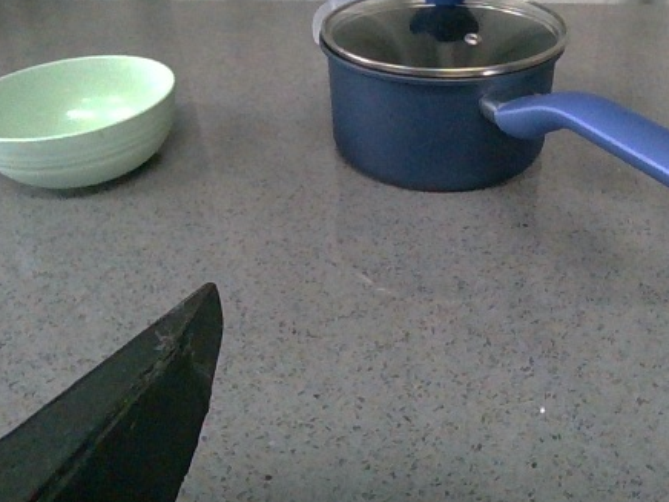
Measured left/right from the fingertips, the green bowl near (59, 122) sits 27 cm left.
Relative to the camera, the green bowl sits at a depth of 45 cm.
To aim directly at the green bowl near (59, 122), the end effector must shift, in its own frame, down.
